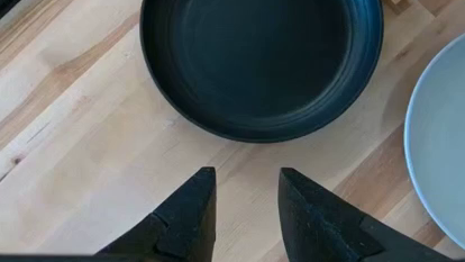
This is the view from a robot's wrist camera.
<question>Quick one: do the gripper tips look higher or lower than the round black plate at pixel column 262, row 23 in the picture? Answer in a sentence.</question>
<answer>The gripper tips are lower in the picture.</answer>
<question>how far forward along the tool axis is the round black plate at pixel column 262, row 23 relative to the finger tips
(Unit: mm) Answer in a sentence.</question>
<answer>Looking down the gripper's axis, the fingertips are behind the round black plate at pixel column 262, row 23 by 230 millimetres.</answer>
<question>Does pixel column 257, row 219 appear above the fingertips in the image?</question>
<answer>No.</answer>
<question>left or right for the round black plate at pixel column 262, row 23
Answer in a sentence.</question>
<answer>From the hand's current position, the round black plate at pixel column 262, row 23 is to the right.</answer>
